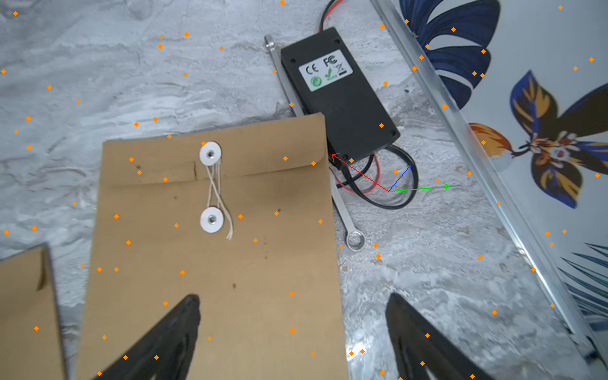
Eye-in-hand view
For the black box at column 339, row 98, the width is 2.9 inches.
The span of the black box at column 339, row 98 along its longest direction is 5.6 inches.
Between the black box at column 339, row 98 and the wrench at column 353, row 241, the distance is 5.6 inches.
